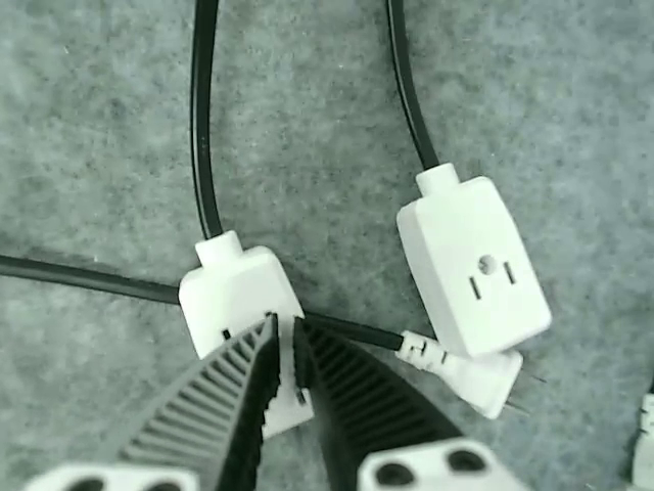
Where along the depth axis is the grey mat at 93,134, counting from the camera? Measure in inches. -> 5.0 inches
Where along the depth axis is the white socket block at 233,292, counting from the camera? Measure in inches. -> 4.9 inches
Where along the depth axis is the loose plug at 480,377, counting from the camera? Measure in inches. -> 5.8 inches
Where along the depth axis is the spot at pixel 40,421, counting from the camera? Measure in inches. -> 5.2 inches
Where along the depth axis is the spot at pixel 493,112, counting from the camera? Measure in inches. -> 6.0 inches
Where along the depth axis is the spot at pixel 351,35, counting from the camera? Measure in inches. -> 5.5 inches
